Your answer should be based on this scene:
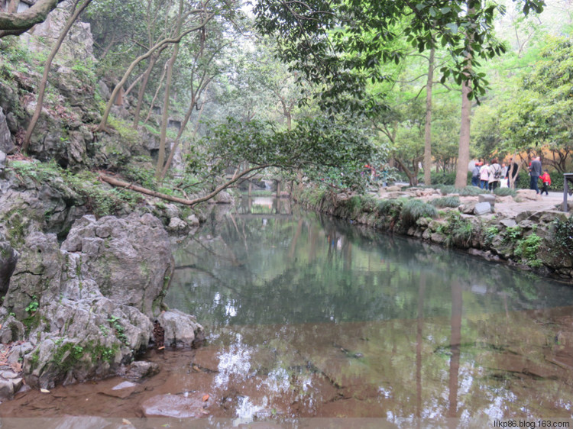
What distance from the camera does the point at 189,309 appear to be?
21.2 ft

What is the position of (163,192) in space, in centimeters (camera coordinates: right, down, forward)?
(-443, -79, 1393)

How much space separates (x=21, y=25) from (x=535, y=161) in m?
17.6

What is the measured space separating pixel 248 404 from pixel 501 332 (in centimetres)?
410

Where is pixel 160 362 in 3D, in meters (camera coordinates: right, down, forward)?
(-1.38, 1.61, 4.20)

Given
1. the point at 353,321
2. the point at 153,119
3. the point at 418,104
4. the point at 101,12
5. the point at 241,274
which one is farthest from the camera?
the point at 153,119

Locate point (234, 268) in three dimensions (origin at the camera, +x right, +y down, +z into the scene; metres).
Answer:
(-1.35, 1.39, 9.91)

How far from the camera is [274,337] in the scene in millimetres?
5336

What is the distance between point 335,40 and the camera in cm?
590

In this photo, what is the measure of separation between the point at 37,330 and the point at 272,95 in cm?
2318

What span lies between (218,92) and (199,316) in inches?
1282

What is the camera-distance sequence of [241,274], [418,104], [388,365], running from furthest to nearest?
[418,104]
[241,274]
[388,365]

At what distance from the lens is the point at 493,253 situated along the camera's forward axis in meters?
11.0

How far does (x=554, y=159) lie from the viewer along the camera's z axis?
26.3 metres

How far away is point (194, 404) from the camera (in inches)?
135

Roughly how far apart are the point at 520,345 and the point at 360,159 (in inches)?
251

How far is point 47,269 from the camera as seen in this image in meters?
4.18

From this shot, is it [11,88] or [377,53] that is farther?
[11,88]

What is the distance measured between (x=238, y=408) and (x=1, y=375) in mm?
2062

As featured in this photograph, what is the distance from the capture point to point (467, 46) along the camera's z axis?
4055 mm

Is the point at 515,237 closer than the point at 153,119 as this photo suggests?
Yes

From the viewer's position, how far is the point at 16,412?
9.88 ft
